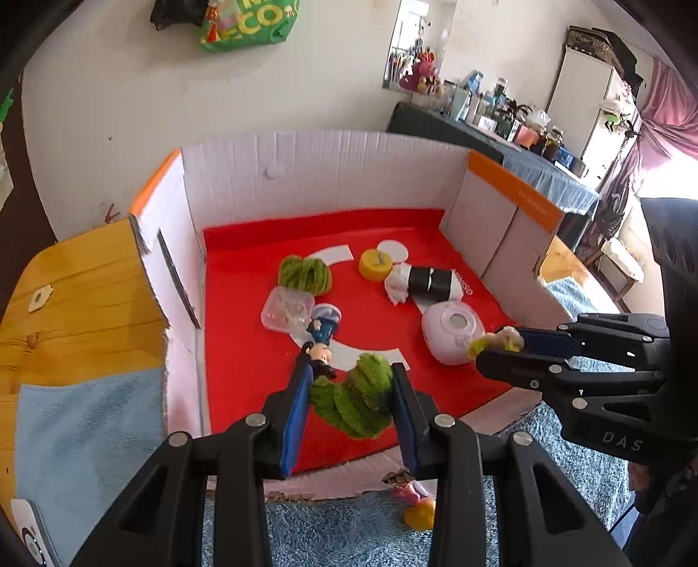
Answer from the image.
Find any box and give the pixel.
332,175
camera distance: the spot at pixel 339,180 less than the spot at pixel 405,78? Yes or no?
yes
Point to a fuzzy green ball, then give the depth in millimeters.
356,404, 101 millimeters
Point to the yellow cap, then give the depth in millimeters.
375,265, 227 millimeters
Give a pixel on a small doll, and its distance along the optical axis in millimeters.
322,338, 168 millimeters
